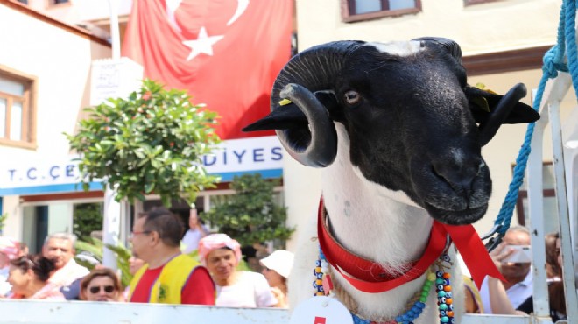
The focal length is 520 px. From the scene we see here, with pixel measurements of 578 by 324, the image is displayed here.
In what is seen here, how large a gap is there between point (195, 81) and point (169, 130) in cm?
429

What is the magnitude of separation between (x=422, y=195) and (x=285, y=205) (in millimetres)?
8847

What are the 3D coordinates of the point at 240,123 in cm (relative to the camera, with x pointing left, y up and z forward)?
(101, 79, 1070)

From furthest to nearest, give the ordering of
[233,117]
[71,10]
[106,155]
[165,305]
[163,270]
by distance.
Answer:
[71,10] → [233,117] → [106,155] → [163,270] → [165,305]

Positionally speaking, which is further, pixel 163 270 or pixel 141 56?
pixel 141 56

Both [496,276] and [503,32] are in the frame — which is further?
[503,32]

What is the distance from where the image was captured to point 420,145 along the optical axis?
4.48ft

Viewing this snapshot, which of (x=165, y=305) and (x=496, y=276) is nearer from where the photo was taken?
(x=496, y=276)

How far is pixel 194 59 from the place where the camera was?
11.2 meters

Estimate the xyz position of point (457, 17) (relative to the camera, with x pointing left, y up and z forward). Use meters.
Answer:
(-2.87, 2.47, 8.79)

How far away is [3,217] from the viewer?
10.9 metres

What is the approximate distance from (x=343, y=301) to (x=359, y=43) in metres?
0.88

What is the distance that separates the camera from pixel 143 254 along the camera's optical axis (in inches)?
153

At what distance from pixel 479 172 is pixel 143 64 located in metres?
10.9

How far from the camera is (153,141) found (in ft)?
23.1

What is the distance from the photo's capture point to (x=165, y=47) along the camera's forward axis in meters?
11.4

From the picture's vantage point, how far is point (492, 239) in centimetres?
218

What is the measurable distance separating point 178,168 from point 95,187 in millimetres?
5644

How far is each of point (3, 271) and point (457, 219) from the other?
609 centimetres

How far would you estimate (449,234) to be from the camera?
5.64 ft

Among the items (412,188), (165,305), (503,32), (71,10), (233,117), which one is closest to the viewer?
(412,188)

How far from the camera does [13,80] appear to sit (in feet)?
43.4

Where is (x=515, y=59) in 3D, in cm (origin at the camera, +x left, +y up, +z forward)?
(-362, 163, 827)
